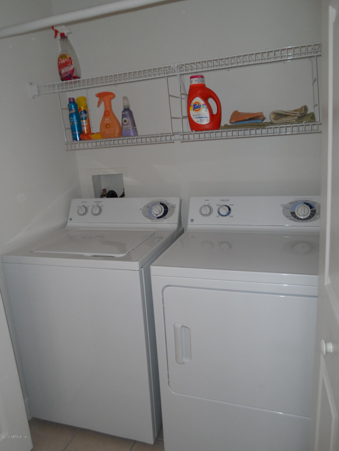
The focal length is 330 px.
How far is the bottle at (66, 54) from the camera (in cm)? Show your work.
Edges: (62, 26), (70, 80)
True size ≈ 28.1 cm
Size in the image = sqrt((70 - 62)^2 + (80 - 26)^2) = 55 px
Distance = focal length * true size / size in the image = 330 * 28.1 / 55 = 168.6 cm
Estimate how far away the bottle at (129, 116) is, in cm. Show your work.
Edges: (126, 96), (129, 136)
True size ≈ 21.3 cm
Size in the image = sqrt((129 - 126)^2 + (136 - 96)^2) = 40 px
Distance = focal length * true size / size in the image = 330 * 21.3 / 40 = 175.7 cm
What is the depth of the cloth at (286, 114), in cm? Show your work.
Edges: (269, 118), (307, 111)
True size ≈ 17.8 cm
Size in the image = sqrt((307 - 269)^2 + (118 - 111)^2) = 39 px
Distance = focal length * true size / size in the image = 330 * 17.8 / 39 = 150.6 cm
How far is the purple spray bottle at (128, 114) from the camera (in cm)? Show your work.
Edges: (126, 96), (125, 136)
True size ≈ 21.4 cm
Size in the image = sqrt((126 - 125)^2 + (136 - 96)^2) = 40 px
Distance = focal length * true size / size in the image = 330 * 21.4 / 40 = 176.5 cm
